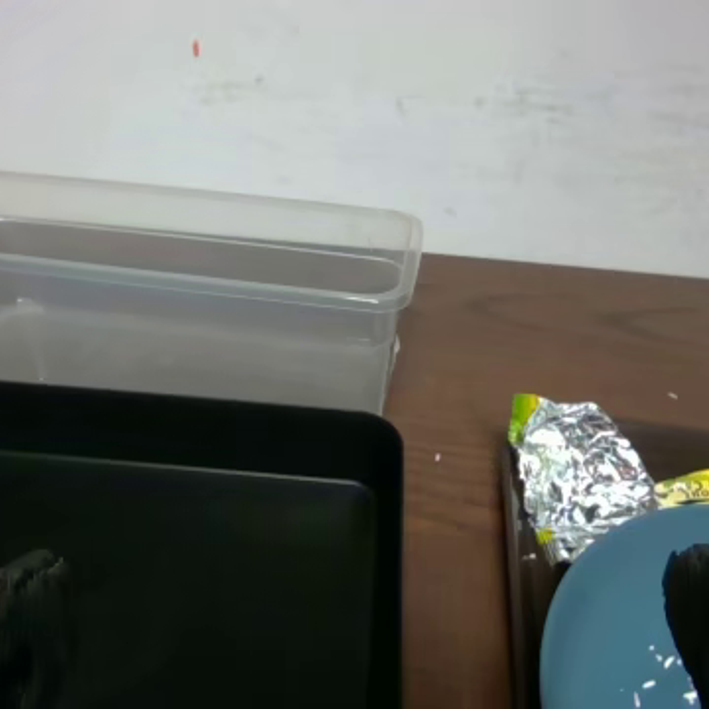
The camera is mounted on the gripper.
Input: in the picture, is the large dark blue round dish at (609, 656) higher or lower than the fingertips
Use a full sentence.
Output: The large dark blue round dish at (609, 656) is lower in the picture.
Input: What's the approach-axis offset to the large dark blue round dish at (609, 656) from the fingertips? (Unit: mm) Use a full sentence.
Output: The forward distance from the fingertips along the gripper's axis to the large dark blue round dish at (609, 656) is 106 mm.
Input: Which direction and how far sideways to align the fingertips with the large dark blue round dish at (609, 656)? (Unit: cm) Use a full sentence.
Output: I need to move sideways to line up with the large dark blue round dish at (609, 656), and the move is 9.8 cm to the right.
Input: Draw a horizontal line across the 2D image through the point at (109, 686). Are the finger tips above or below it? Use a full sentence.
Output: The finger tips appear above the point at (109, 686) in the 2D image.
